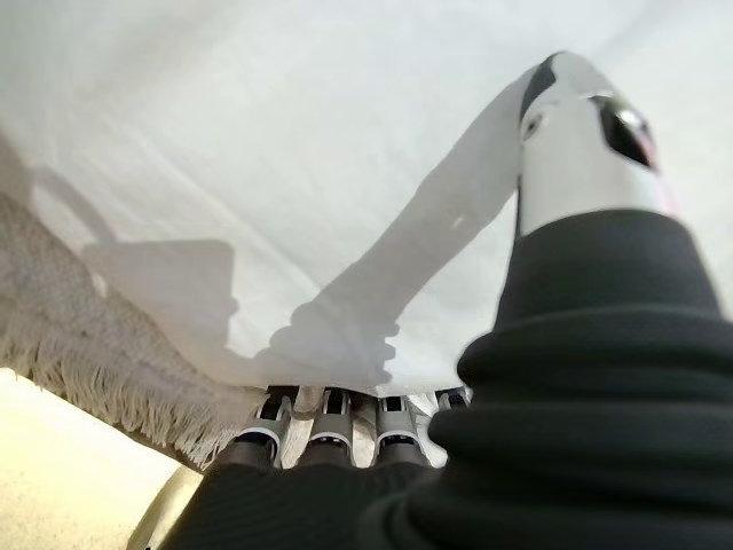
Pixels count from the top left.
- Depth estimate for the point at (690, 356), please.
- It's about 0.044 metres away.
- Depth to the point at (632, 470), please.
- That's 0.041 metres.
